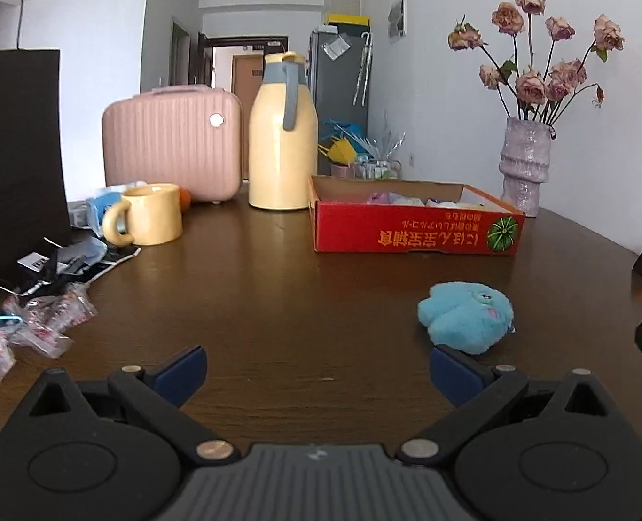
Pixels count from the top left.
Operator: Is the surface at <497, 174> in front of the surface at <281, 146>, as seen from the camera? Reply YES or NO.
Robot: NO
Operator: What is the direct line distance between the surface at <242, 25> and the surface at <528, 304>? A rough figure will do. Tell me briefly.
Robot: About 5.0 meters apart.
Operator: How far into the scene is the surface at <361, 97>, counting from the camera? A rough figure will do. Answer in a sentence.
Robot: I'd say 3.0 meters.
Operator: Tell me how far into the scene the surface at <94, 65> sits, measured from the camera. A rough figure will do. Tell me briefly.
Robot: 2.2 meters or so.
